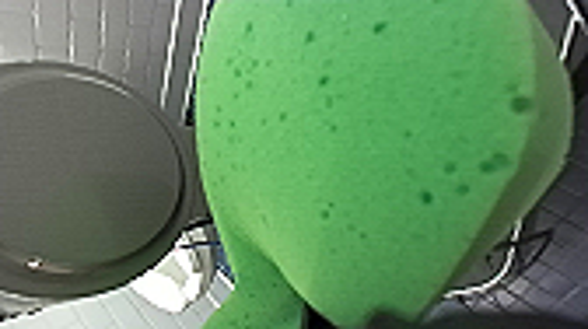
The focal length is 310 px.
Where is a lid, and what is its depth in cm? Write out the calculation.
Location: (96, 190)
Edge pixels: (96, 75), (96, 288)
Apparent size = 288 - 75 = 213 px
Actual size ~ 11.8 cm
Depth = focal length * actual size / apparent size = 310 * 11.8 / 213 = 17.2 cm
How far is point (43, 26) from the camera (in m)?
0.786
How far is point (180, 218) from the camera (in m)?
0.188
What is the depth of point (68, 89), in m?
0.165
